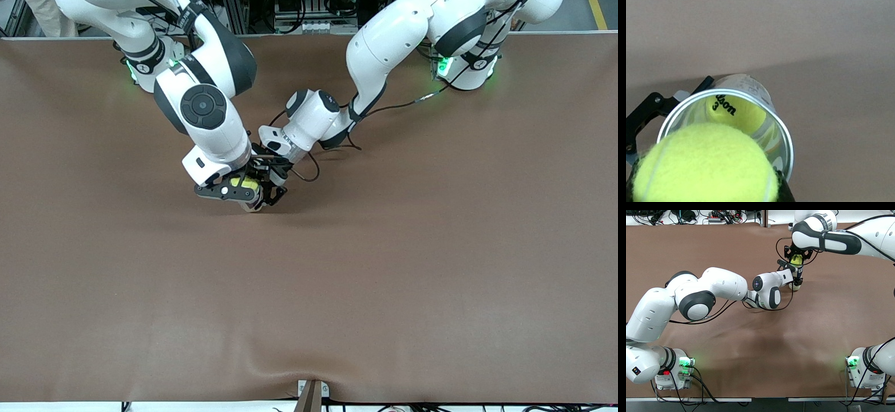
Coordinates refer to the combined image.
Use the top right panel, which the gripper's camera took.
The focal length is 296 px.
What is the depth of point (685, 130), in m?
0.133
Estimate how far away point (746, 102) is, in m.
0.285
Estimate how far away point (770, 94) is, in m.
0.368
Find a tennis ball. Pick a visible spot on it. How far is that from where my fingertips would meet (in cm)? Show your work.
Where the fingertips would meet: at (708, 182), depth ~ 16.4 cm
Tennis ball: at (704, 186), depth ~ 11.1 cm
Forward = object depth - fingertip depth = 11.1 - 16.4 = -5.3 cm
Right of the fingertips ~ 0.2 cm
Down from the fingertips ~ -1.8 cm
Total distance = sqrt(forward**2 + right**2 + down**2) = sqrt((-5.3)**2 + 0.2**2 + (-1.8)**2) = 5.6 cm
